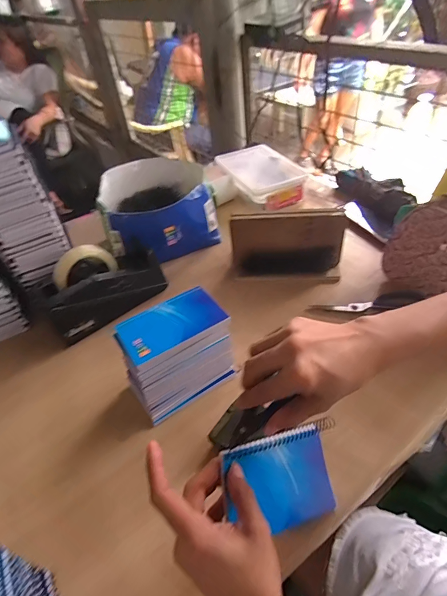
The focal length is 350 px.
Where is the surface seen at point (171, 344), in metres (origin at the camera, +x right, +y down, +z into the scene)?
(-0.066, 0.060, 0.451)

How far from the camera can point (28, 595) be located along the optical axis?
0.990 ft

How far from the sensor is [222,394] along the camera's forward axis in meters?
0.497

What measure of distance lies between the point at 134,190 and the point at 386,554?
819mm

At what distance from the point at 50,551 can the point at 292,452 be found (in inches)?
10.64

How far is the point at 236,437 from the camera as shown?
0.334 m

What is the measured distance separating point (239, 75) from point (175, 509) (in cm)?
114.2

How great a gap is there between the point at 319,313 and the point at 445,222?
22.7cm

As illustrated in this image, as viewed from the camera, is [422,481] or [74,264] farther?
[422,481]

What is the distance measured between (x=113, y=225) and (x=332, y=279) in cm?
42.1

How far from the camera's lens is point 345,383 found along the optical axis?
294 mm

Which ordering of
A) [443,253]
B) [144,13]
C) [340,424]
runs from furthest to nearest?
[144,13] > [443,253] > [340,424]

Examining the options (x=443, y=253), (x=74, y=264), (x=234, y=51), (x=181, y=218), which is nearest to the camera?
(x=443, y=253)

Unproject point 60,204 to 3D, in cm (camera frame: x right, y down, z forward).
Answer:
(-113.6, -65.1, 244.8)

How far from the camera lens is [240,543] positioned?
0.269 meters

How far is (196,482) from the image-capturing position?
318mm

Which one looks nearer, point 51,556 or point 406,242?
point 51,556

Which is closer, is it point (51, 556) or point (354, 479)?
point (51, 556)

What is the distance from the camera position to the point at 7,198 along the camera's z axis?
0.530 meters

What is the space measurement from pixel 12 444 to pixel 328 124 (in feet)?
3.042

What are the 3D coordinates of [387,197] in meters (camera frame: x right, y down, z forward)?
(0.384, -0.235, 0.825)

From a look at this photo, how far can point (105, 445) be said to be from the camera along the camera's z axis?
1.513 feet

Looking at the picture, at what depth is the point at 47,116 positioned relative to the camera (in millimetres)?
2433
